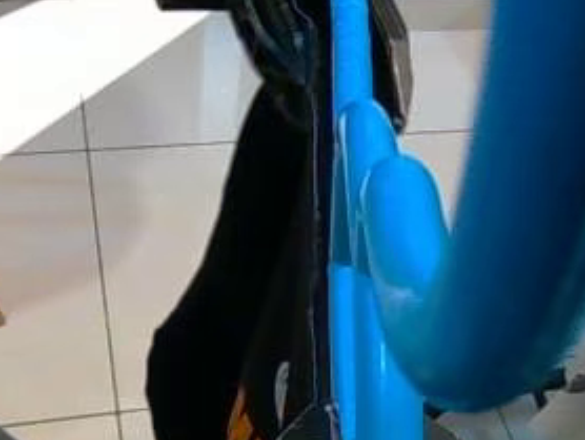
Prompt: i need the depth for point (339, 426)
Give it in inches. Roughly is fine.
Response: It's 3in away.

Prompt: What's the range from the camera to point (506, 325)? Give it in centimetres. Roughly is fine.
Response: 6cm from the camera.

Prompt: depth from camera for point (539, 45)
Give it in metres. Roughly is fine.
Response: Looks like 0.06m.

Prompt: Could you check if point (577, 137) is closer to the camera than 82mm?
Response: Yep

